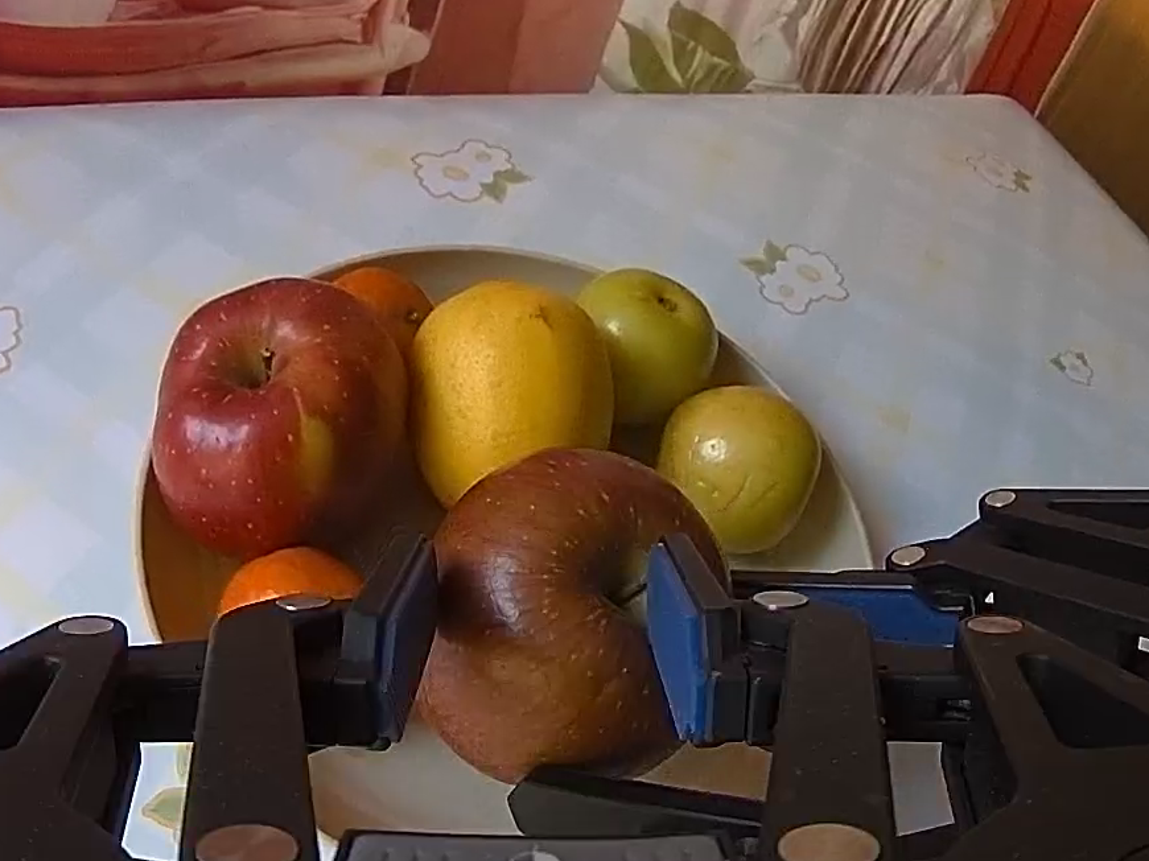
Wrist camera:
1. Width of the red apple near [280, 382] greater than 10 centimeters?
no
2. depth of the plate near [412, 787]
21.4 centimeters
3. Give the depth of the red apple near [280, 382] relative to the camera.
21.4 centimeters
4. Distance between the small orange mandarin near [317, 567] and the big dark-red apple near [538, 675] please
8.0 centimeters
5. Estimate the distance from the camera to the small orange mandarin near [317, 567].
21.2 centimeters
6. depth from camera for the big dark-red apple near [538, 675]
14.8 centimeters
